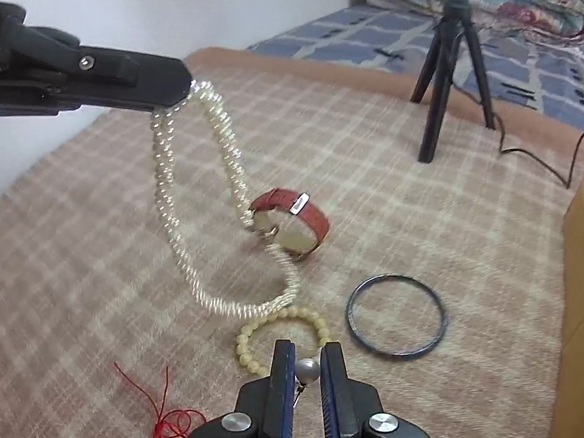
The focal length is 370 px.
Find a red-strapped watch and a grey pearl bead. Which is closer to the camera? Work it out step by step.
Red-strapped watch: at (299, 241), depth ≈ 28.7 cm
Grey pearl bead: at (309, 371), depth ≈ 12.7 cm
Depths: 12.7 < 28.7
Closer to the camera: grey pearl bead
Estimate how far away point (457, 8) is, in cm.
29.6
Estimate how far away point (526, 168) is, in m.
0.352
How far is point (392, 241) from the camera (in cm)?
29.7
